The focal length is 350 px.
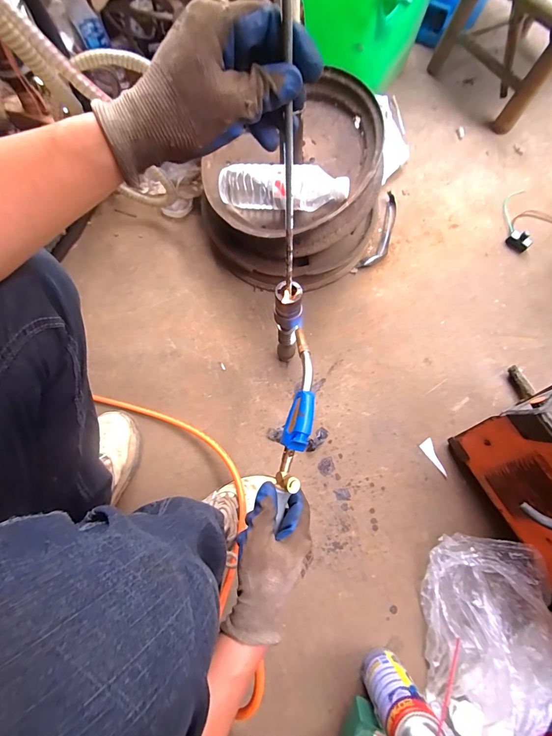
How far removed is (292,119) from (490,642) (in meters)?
0.70

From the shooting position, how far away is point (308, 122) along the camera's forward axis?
2.167 ft

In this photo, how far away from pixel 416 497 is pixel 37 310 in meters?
0.63

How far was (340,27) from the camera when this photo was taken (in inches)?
28.55

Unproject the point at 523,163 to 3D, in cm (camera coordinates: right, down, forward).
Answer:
(60.8, -50.3, 86.0)

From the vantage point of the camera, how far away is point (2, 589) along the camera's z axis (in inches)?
4.89

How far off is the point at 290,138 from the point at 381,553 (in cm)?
61.8

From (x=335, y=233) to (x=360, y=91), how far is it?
0.24 metres

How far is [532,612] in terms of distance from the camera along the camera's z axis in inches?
20.86

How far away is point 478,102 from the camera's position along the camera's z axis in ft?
2.98

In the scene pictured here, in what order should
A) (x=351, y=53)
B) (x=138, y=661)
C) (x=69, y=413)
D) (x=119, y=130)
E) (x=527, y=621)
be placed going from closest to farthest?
(x=138, y=661), (x=119, y=130), (x=69, y=413), (x=527, y=621), (x=351, y=53)

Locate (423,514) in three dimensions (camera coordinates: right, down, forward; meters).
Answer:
(0.259, 0.257, 0.615)

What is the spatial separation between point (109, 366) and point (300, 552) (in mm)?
527

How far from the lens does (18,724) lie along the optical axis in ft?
0.34

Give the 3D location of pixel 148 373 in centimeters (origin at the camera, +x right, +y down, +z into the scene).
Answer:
(-25.3, 1.0, 69.2)

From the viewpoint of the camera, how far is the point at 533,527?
20.52 inches

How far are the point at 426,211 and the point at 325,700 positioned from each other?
3.147 ft

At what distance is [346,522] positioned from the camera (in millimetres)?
614

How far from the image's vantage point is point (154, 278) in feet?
2.46

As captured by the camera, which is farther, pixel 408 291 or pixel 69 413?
pixel 408 291

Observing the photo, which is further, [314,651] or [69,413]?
[314,651]

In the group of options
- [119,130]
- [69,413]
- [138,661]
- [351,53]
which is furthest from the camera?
[351,53]

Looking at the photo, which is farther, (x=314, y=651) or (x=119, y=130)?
(x=314, y=651)
